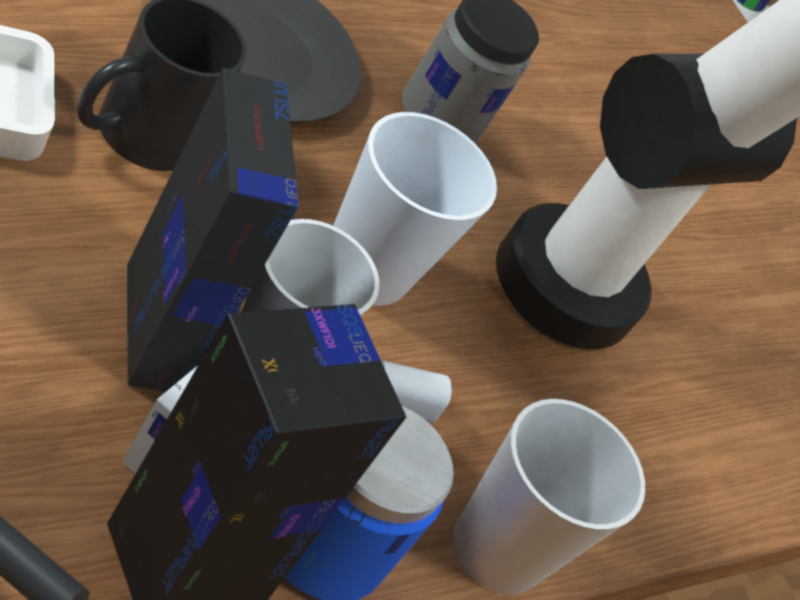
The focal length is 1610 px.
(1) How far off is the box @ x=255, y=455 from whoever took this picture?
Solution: About 74.5 cm.
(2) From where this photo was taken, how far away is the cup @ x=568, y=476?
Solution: About 98.9 cm.
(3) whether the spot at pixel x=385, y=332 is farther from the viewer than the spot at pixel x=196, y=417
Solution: Yes.
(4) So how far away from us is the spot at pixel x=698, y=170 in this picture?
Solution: About 101.8 cm.
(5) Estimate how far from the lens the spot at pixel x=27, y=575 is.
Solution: About 77.6 cm.
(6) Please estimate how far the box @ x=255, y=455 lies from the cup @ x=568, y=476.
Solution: About 29.9 cm.
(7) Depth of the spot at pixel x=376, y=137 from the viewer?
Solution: About 104.3 cm.
